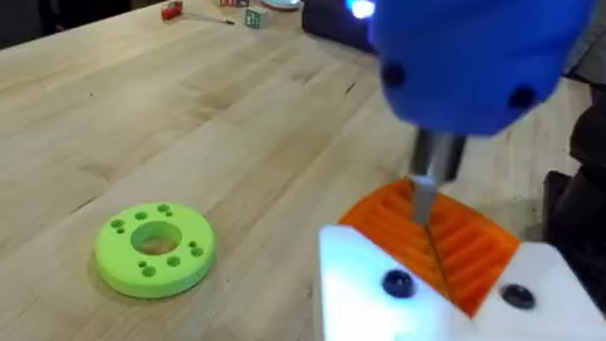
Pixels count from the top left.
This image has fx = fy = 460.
<question>How far is the surface at (352, 28) from where the picture was taken?
A: 1.13 m
B: 0.80 m</question>
<answer>B</answer>
<question>At what distance from the camera does the surface at (419, 179) appear?
A: 0.11 m
B: 0.05 m</question>
<answer>A</answer>
<question>camera to the surface at (86, 191) distance pls
A: 0.09 m
B: 0.15 m
C: 0.41 m
D: 0.25 m</question>
<answer>C</answer>
